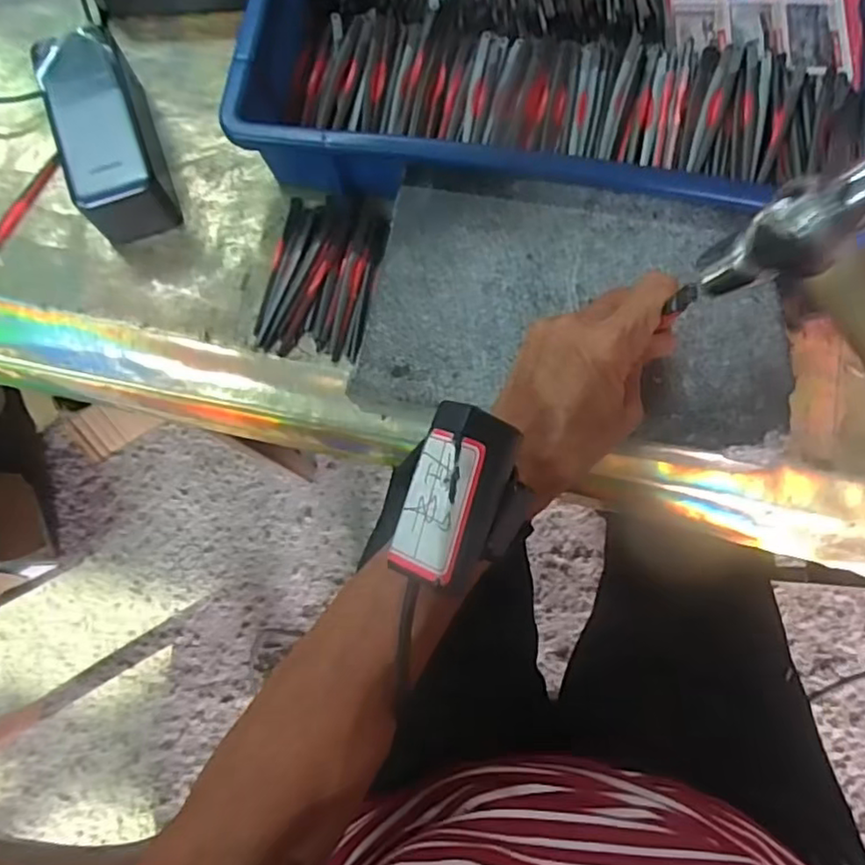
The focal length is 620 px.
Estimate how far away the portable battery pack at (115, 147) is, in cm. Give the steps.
Opposite edges: (75, 29), (139, 241)
True size ≈ 15.0 cm
Size in pixels = √((139 − 75)² + (241 − 29)²) = 221 px
Distance = focal length × true size / size in pixels = 620 × 15.0 / 221 = 42.1 cm
